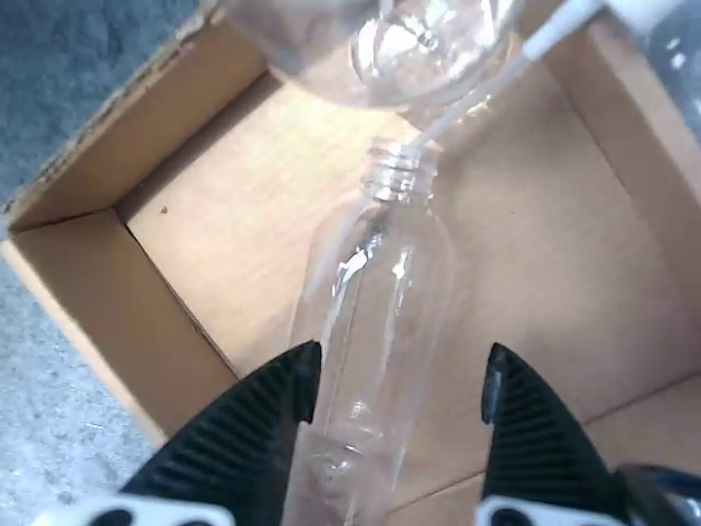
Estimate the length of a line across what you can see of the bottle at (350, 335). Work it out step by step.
True span ≈ 4.8 cm
Edge pixels: (293, 321), (431, 355)
Span in pixels = √((431 - 293)² + (355 - 321)²) = 142 px
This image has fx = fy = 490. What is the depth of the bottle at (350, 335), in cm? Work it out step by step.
Distance from the camera = focal length × true span / span in pixels = 490 × 4.8 / 142 = 16.6 cm
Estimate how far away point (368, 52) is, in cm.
13.8
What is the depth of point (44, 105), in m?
0.166
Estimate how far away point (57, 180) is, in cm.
12.9
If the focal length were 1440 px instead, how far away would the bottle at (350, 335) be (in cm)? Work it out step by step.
Distance from the camera = focal length × true span / span in pixels = 1440 × 4.8 / 142 = 48.7 cm
